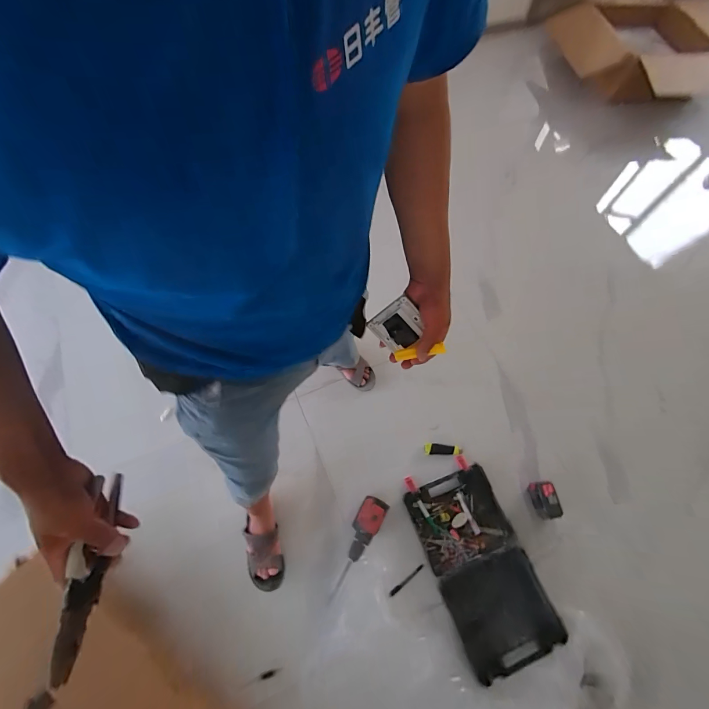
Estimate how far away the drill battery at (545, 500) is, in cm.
114.5
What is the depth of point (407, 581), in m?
1.060
